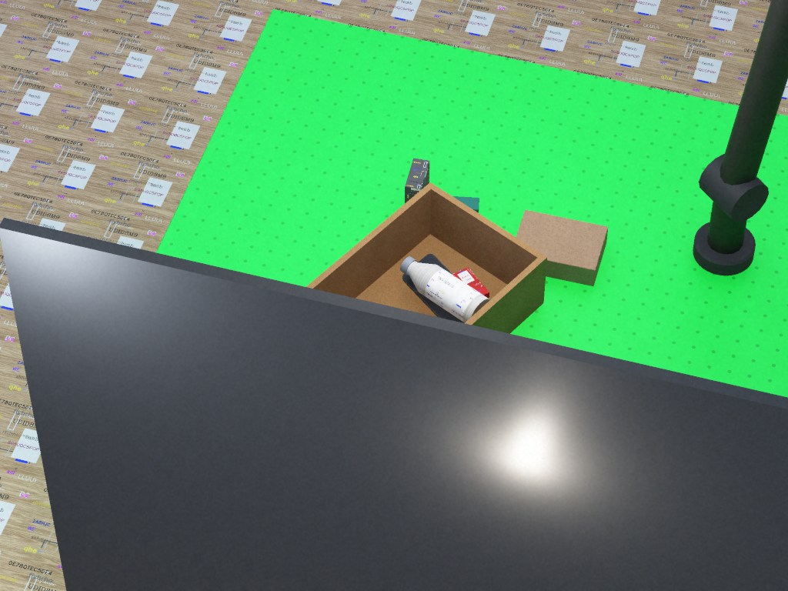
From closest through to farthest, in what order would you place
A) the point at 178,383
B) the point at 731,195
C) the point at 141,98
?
the point at 178,383 < the point at 731,195 < the point at 141,98

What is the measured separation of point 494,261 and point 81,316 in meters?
0.869

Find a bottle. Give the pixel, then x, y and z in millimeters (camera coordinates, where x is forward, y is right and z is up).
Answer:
(444, 288), at (4021, 85, 11)

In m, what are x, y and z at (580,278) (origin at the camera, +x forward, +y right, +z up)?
(4.145, 0.323, 0.029)

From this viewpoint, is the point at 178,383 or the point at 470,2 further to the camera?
the point at 470,2

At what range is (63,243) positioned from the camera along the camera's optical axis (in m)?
3.428

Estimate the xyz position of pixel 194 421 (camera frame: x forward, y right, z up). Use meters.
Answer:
(3.666, -0.305, -0.192)

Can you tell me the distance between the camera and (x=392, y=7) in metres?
5.559

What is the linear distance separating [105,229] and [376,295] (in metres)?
1.147

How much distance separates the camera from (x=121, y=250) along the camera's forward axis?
3417 mm

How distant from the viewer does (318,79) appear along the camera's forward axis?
14.695 feet

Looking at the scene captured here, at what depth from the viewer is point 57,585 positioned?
14.860 feet

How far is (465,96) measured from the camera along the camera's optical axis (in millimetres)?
4451

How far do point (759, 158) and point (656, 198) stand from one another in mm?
327

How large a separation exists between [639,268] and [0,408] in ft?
4.571

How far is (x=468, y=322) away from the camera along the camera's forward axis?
12.942ft

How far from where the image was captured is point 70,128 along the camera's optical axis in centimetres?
530.5

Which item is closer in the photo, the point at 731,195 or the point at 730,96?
the point at 731,195
